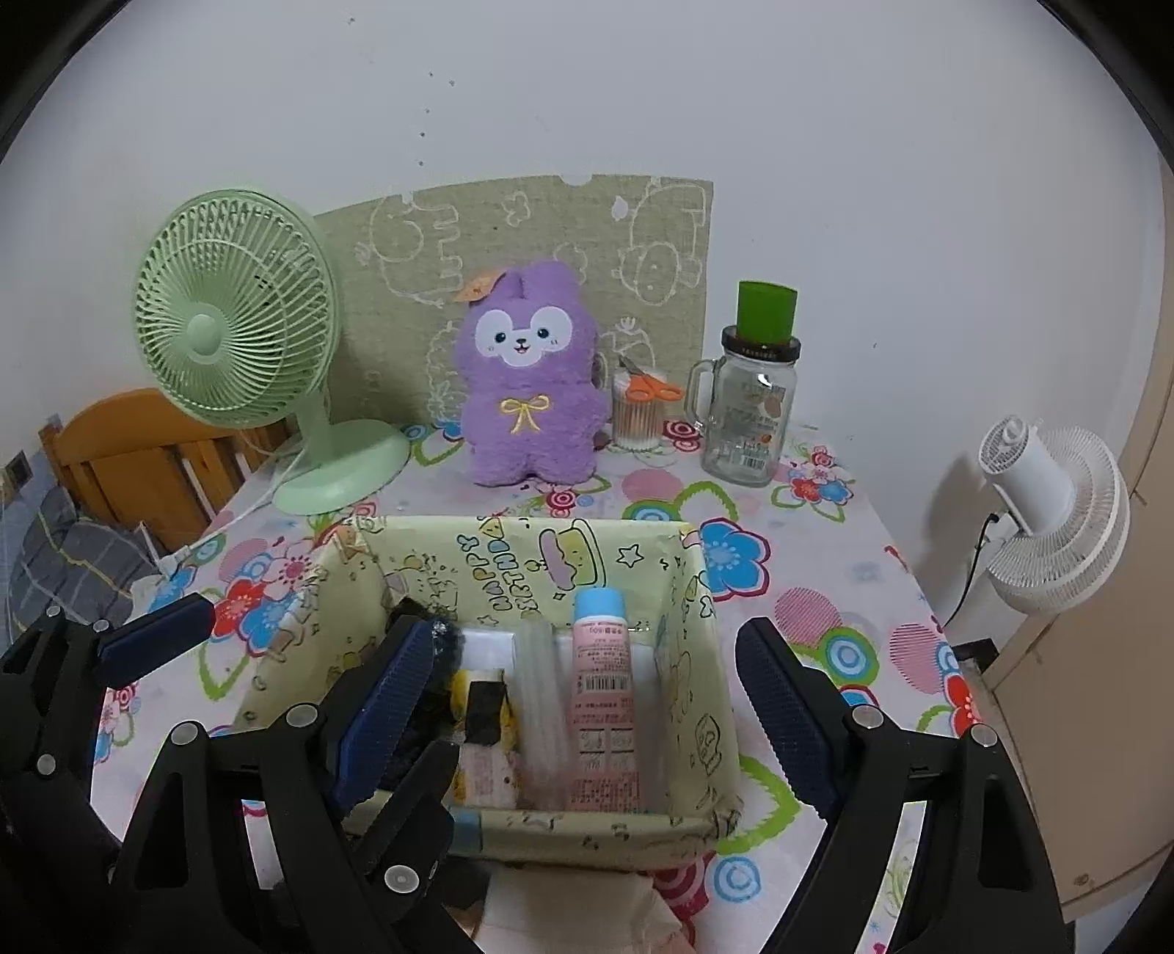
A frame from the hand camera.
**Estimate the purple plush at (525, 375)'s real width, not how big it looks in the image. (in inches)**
Best guess: 4.8 inches.

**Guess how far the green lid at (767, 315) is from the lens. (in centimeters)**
The camera is 33.2 centimeters from the green lid at (767, 315).

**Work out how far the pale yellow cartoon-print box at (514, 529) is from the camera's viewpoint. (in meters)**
About 0.232 meters from the camera.

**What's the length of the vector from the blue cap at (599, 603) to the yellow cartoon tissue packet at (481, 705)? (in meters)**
roughly 0.079 meters

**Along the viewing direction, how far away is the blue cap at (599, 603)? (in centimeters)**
Depth: 22.9 centimeters.

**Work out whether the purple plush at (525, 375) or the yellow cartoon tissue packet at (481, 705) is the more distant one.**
Looks like the purple plush.

